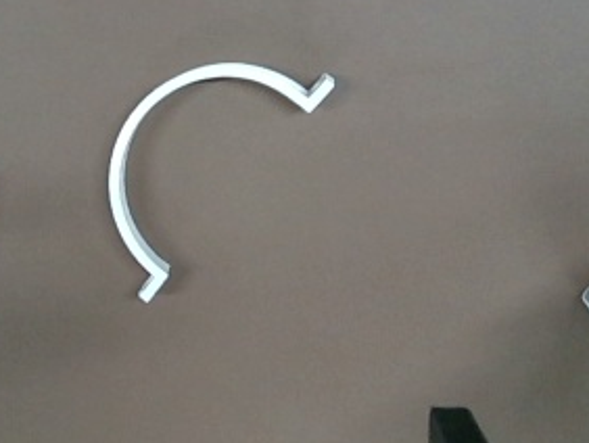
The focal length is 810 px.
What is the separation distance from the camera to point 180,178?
560 millimetres

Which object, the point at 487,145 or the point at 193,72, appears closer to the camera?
the point at 193,72

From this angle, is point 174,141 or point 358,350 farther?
point 358,350

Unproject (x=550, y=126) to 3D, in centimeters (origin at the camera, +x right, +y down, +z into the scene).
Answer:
(17.8, -6.7, 57.1)

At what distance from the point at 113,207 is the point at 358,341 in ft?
0.654

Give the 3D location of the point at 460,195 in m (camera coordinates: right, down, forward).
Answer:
(0.116, -0.019, 0.579)

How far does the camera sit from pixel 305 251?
580 mm

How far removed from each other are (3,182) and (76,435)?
0.192 meters

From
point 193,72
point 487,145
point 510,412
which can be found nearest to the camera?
point 193,72

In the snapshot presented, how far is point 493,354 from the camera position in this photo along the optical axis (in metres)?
0.609

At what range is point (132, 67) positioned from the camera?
1.768ft

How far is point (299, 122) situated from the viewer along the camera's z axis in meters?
0.557

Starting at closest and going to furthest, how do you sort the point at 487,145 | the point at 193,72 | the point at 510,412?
the point at 193,72
the point at 487,145
the point at 510,412

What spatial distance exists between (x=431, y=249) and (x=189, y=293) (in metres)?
0.174

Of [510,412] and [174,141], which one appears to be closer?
[174,141]

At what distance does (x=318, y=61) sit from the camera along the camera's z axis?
548 millimetres

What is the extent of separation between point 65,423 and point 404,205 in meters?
0.289

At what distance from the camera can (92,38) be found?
0.532 meters

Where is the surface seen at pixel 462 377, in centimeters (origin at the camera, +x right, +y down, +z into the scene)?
(12.1, 11.1, 61.1)

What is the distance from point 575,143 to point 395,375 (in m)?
0.209

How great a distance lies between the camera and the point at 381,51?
55.0 cm

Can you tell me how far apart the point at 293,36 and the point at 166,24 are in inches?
3.42

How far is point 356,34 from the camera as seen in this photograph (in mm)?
545
